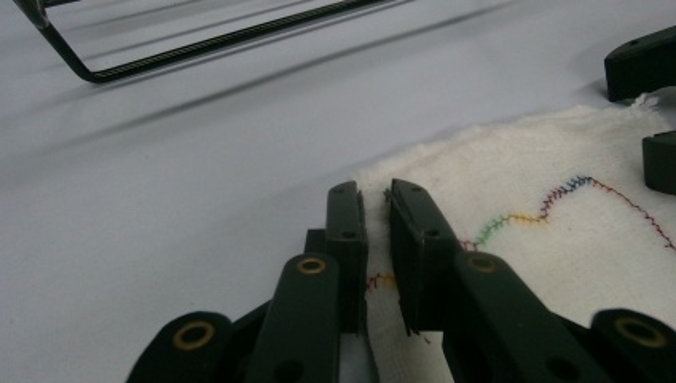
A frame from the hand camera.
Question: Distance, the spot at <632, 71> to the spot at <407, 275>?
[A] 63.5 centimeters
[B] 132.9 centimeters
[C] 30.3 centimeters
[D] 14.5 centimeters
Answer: [D]

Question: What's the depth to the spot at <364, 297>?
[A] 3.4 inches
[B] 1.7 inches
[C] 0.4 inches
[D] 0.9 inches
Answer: [A]

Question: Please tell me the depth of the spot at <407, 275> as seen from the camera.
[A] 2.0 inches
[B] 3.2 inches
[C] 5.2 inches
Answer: [B]

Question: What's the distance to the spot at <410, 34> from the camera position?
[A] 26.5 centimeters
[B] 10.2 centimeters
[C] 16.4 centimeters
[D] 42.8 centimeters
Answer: [C]

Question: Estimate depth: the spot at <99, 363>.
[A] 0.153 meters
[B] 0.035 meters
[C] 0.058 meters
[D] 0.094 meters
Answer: [D]

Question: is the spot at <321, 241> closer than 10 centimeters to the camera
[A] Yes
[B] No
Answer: [A]

